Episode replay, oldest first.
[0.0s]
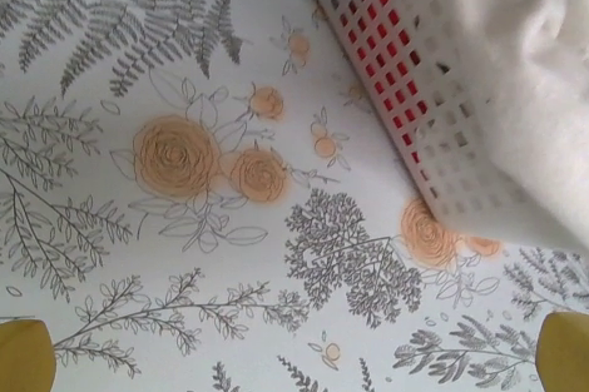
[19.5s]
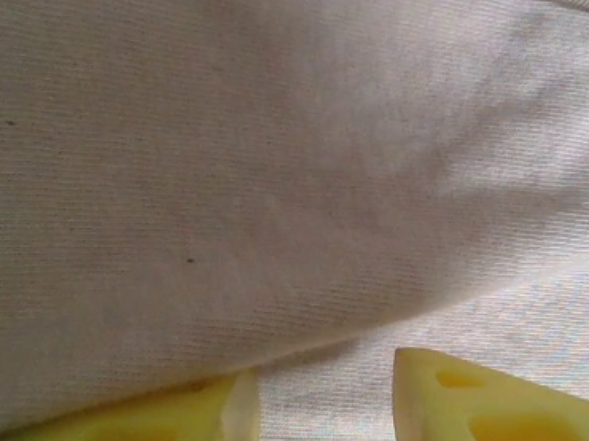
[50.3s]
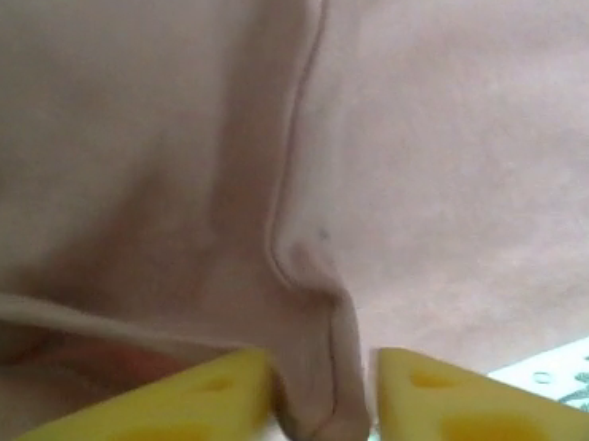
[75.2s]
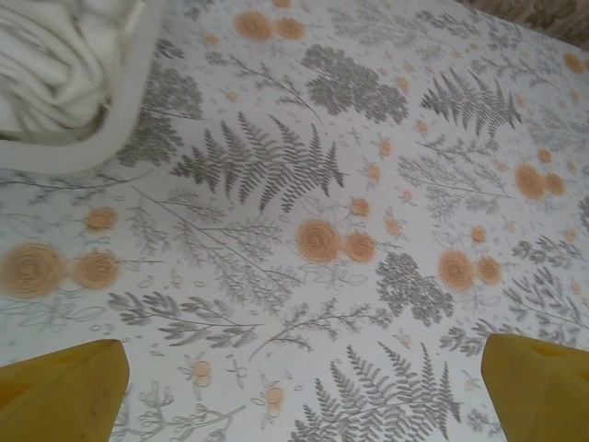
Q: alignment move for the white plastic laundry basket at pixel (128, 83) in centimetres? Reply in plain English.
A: You point straight at the white plastic laundry basket at pixel (128, 83) after moving 9.7 cm to the left and 5.4 cm up.
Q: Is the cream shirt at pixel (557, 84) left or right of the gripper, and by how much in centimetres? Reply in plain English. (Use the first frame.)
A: Seen from the wrist camera, the cream shirt at pixel (557, 84) is offset from the fingertips by 8.1 cm to the right.
